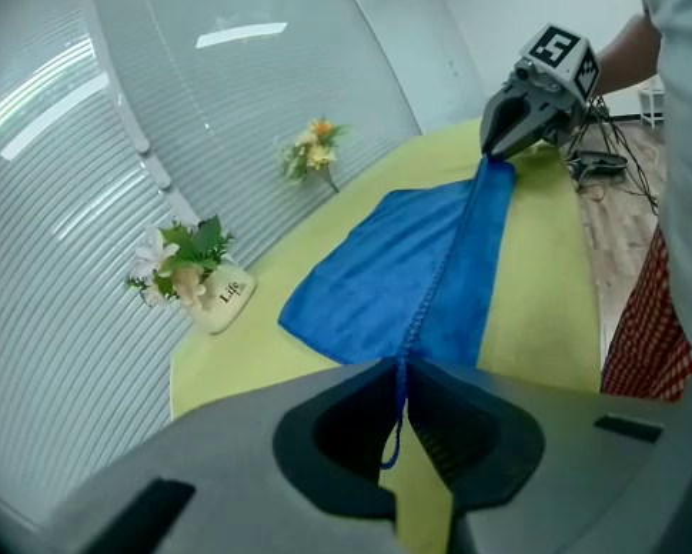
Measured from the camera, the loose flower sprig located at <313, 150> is 0.55 m away.
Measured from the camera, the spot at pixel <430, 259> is 0.20 m away.
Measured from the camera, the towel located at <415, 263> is 0.20 m away.
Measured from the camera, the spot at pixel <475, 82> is 1.51 m away.
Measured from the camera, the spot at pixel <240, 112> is 0.47 m away.
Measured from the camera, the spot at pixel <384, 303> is 0.19 m away.
